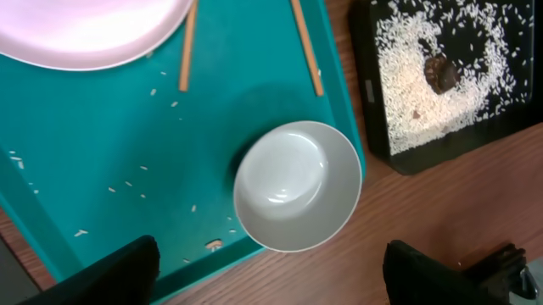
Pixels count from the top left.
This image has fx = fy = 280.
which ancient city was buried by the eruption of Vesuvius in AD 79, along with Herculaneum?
Pompeii was buried by that eruption.

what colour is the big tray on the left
teal green

will need to grip the pale bowl @ (296, 186), how wide is it
No need to be exact.
~120 millimeters

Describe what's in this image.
A wrist-camera view of a wooden surface with a teal tray holding a white bowl, a pale pink dish and two thin wooden sticks, next to a black container of white rice-like grains with a brown lump in it.

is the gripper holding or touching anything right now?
No, the dark jaws at the bottom edge look open with nothing between them.

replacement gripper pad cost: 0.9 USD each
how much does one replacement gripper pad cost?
0.9 USD

Along the viewing direction, how far away is the pale bowl @ (296, 186)? No need to be exact.
~289 millimeters

